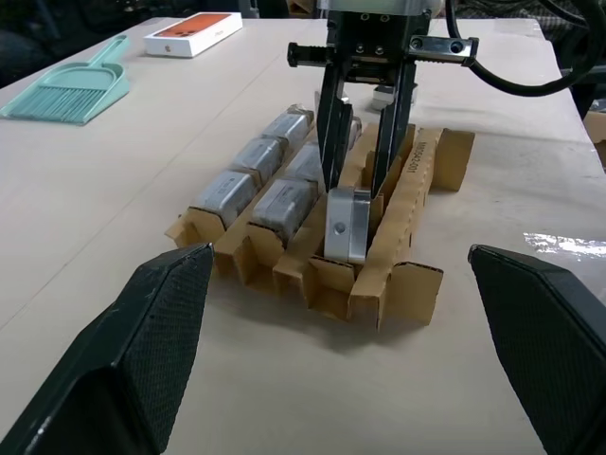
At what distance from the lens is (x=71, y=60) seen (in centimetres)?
66.9

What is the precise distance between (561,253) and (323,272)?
15.8 cm

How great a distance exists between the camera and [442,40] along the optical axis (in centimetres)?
18.7

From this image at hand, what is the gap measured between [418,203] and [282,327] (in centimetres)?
11.8

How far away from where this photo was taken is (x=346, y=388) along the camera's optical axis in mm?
186

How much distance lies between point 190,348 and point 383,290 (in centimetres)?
12.8

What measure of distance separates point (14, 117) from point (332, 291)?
54.9 cm

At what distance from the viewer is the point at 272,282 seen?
241mm

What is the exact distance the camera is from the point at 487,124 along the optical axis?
1.202ft

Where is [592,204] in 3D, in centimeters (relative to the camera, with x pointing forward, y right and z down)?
(26.9, 21.2, -1.8)

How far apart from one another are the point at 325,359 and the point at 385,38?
0.17 metres

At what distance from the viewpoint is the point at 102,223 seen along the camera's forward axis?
30.8 centimetres

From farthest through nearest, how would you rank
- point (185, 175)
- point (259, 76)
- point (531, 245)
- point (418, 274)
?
point (259, 76) → point (185, 175) → point (531, 245) → point (418, 274)

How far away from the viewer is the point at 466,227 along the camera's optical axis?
0.26m

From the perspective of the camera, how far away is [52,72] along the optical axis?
22.32 inches

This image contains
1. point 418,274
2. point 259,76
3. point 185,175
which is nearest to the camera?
point 418,274

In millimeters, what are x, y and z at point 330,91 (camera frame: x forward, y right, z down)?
(206, 15, -76)

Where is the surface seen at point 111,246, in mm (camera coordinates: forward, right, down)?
(285, -149, 14)

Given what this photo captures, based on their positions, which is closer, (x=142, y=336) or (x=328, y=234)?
(x=142, y=336)

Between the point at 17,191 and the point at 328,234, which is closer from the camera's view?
the point at 328,234

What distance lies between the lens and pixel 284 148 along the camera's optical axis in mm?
299

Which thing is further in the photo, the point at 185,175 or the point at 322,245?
the point at 185,175

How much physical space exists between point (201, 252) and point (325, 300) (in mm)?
143
